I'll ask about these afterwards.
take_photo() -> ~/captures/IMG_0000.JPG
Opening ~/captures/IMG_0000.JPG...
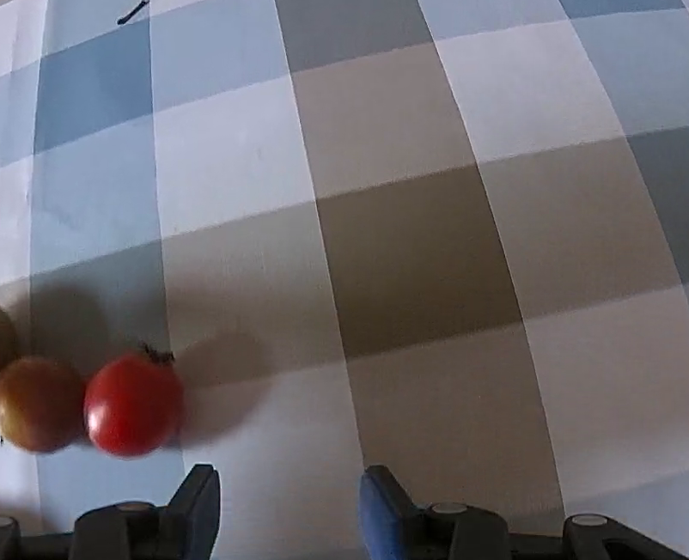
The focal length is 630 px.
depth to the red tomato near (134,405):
20 centimetres
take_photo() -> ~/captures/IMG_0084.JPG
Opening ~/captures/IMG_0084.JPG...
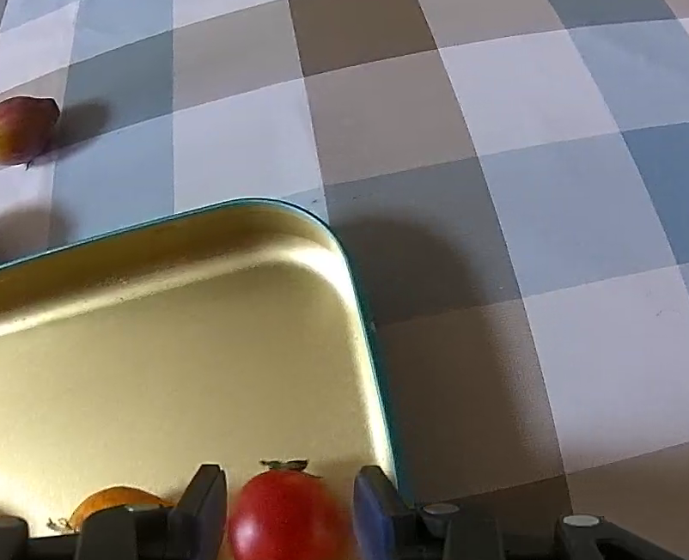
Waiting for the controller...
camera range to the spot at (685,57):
27 centimetres
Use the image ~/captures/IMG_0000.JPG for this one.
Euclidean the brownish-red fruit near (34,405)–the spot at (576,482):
19 centimetres
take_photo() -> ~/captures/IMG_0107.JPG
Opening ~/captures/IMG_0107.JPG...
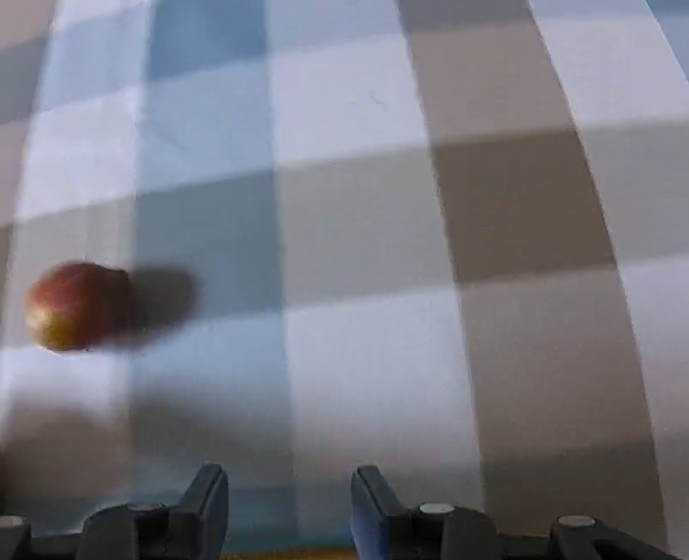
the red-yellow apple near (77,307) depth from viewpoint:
22 centimetres
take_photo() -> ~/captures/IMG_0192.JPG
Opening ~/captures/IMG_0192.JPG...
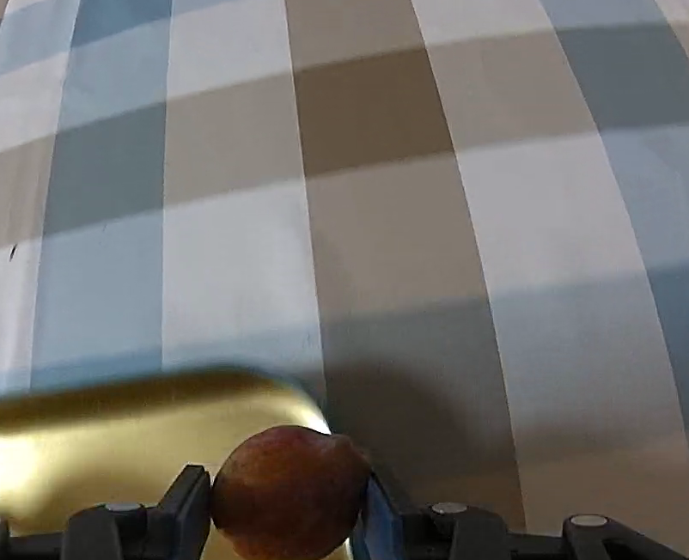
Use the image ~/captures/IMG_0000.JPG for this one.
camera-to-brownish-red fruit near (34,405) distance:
20 centimetres
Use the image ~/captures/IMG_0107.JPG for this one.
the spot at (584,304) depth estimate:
23 centimetres
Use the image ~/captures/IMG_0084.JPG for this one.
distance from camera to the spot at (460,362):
22 centimetres
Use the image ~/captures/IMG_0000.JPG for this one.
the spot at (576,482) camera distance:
20 centimetres
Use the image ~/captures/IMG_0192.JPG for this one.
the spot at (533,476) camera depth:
21 centimetres
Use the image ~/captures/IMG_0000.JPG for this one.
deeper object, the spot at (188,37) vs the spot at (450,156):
the spot at (188,37)
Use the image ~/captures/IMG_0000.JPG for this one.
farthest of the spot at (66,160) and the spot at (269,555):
the spot at (66,160)
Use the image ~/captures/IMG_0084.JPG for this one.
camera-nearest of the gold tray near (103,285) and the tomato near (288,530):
the tomato
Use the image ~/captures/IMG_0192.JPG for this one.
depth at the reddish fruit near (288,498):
13 centimetres
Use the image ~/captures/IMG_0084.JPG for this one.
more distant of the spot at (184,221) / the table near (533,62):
the table near (533,62)
